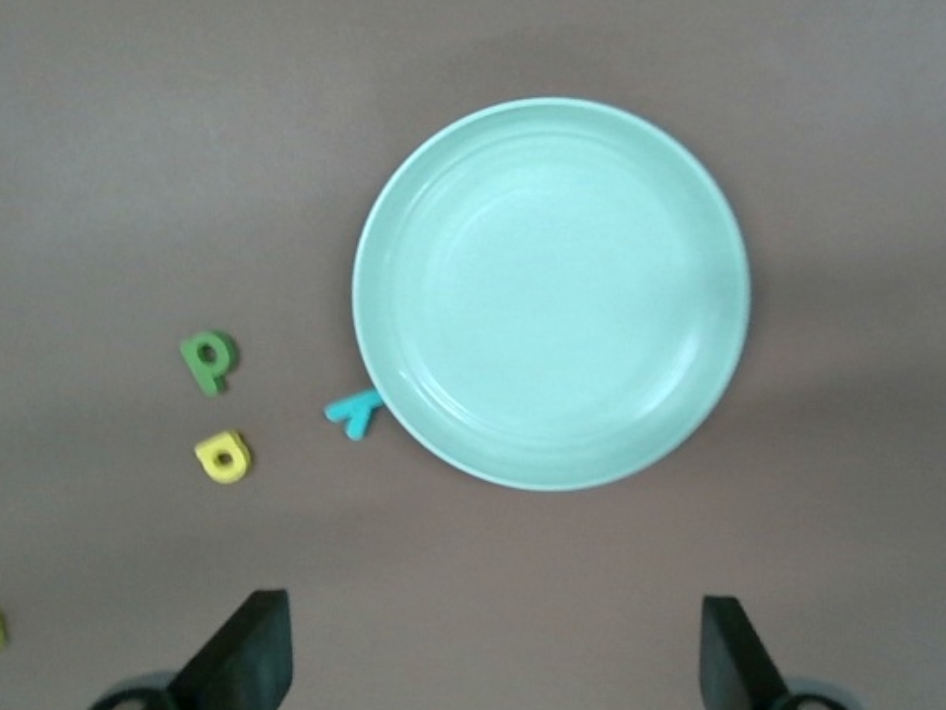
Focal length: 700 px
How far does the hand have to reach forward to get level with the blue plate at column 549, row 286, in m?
0.21 m

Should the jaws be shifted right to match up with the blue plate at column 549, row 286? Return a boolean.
True

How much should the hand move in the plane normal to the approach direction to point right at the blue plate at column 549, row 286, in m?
Right by 0.01 m; up by 0.07 m

